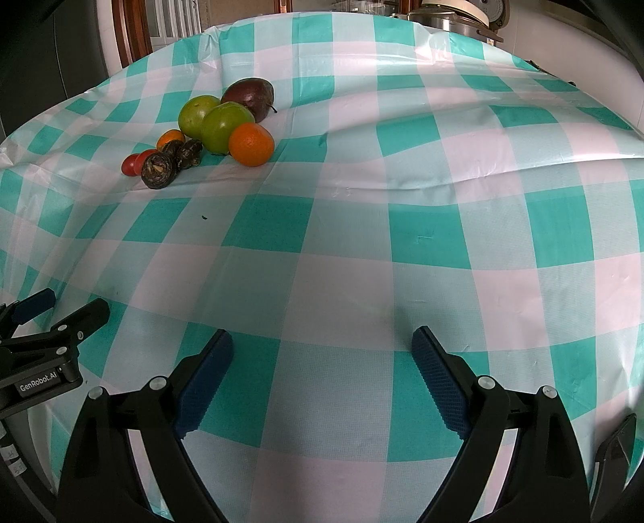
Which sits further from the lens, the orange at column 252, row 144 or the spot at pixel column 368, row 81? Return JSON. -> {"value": "spot at pixel column 368, row 81"}
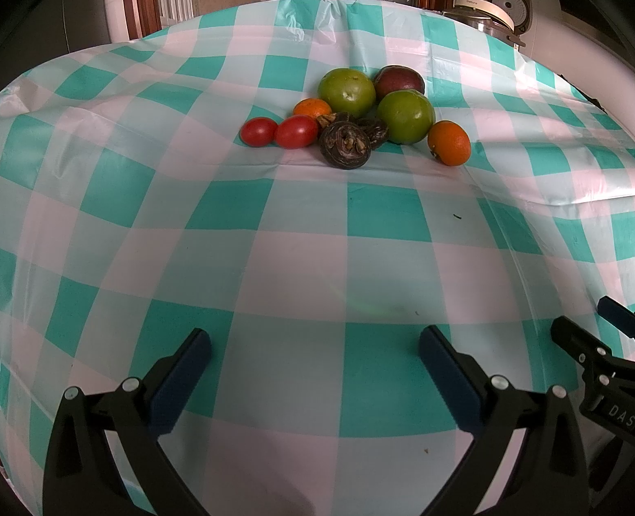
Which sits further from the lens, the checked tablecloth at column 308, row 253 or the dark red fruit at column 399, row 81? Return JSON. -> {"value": "dark red fruit"}
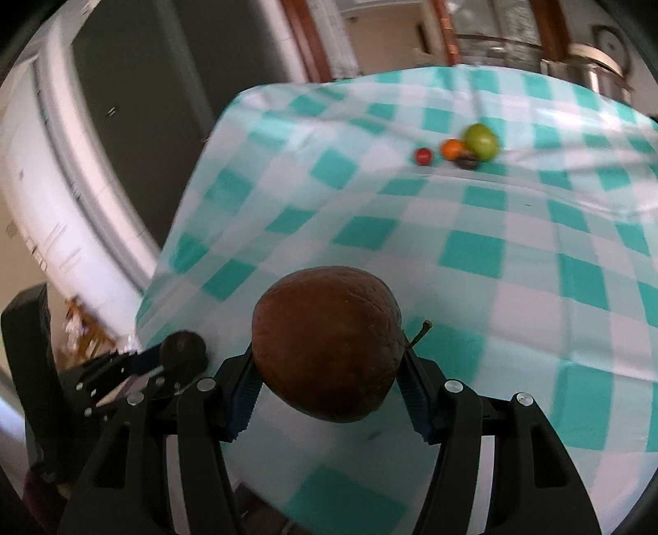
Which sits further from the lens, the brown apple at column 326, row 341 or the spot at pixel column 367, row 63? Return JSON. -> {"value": "spot at pixel column 367, row 63"}
